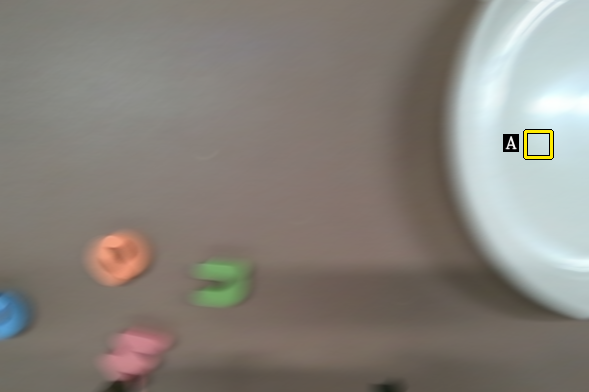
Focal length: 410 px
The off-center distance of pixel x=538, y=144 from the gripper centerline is 14.0 centimeters right.
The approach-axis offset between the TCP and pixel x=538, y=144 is 5.4 centimeters.
